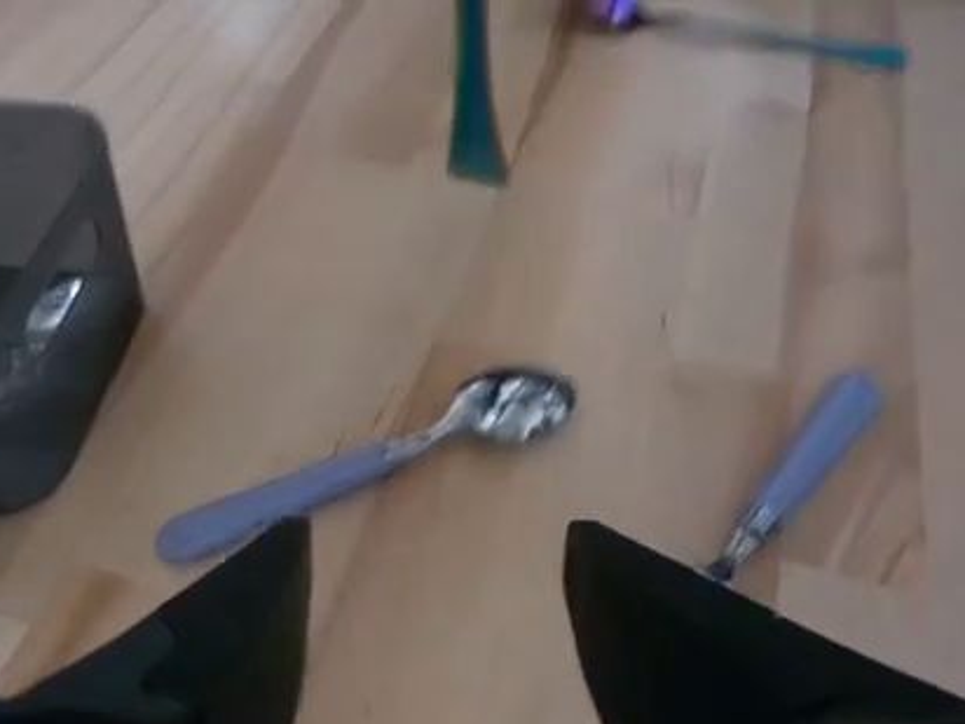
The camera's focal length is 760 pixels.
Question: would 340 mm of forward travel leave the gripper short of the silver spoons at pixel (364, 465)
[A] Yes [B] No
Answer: [B]

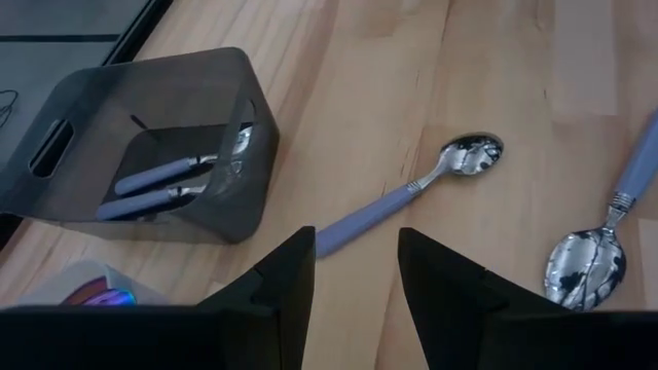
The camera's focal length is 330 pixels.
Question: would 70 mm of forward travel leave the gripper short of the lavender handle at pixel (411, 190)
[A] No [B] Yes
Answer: [B]

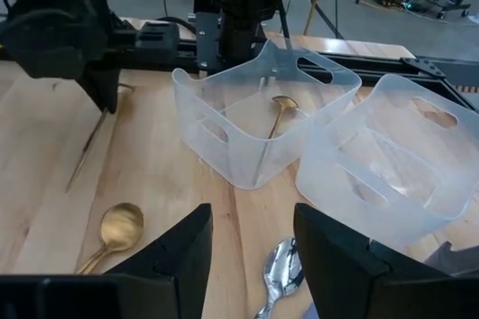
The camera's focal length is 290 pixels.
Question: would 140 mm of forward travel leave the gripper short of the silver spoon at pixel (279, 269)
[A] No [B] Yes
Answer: [A]

